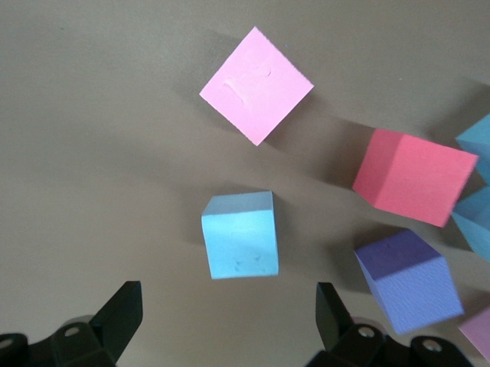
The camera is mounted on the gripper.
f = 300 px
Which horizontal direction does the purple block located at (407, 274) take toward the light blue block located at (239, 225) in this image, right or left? Left.
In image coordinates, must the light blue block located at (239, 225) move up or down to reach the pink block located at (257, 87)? Up.
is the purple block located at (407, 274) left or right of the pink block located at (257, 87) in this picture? Right.
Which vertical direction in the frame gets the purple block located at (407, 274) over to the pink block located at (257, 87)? Up.
